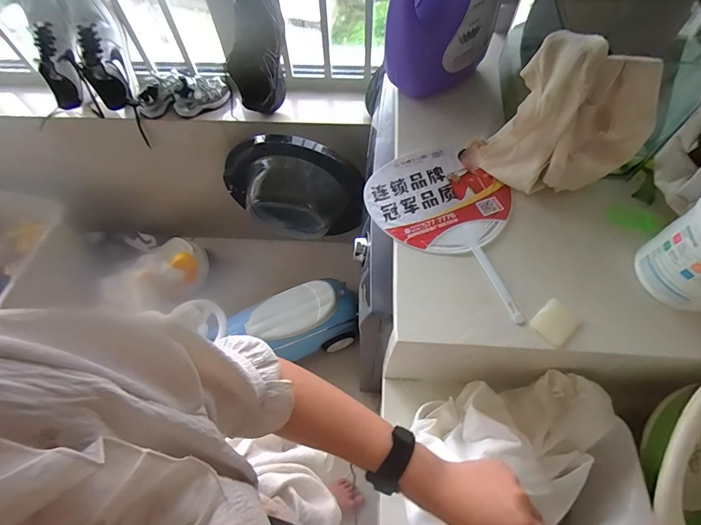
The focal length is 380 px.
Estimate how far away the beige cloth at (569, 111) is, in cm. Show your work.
Endpoints: (603, 36), (517, 190)
Real span ~ 23.1 cm
Span in the image = sqrt((603 - 517)**2 + (190 - 36)**2) = 176 px
Depth = focal length * real span / span in the image = 380 * 23.1 / 176 = 49.9 cm
